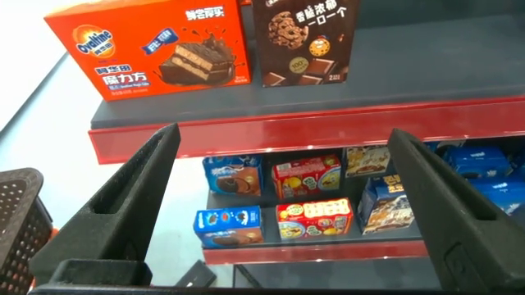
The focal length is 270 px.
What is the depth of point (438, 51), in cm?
29.7
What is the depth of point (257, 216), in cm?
53.4
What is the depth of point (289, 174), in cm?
59.3
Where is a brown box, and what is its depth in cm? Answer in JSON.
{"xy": [305, 28], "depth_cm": 23.2}
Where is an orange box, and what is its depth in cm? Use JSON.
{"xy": [152, 47], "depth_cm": 25.9}
